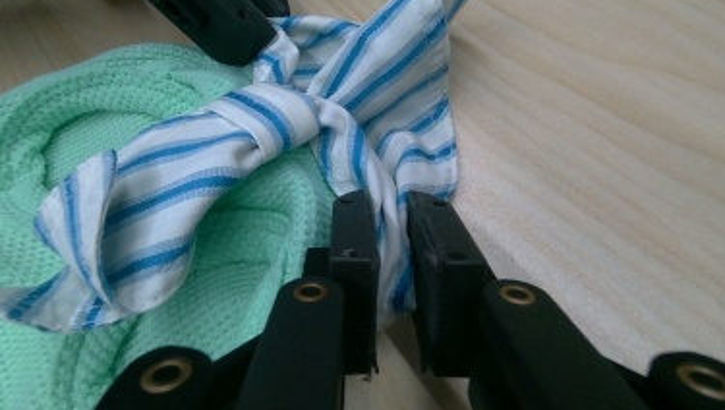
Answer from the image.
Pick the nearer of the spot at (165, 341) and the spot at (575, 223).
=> spot at (165, 341)
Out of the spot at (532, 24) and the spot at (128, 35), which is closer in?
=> spot at (532, 24)
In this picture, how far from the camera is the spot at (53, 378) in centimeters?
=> 10.4
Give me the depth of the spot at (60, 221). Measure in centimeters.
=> 7.5
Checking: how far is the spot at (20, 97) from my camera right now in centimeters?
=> 13.6
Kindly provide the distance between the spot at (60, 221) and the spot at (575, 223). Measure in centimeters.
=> 11.8
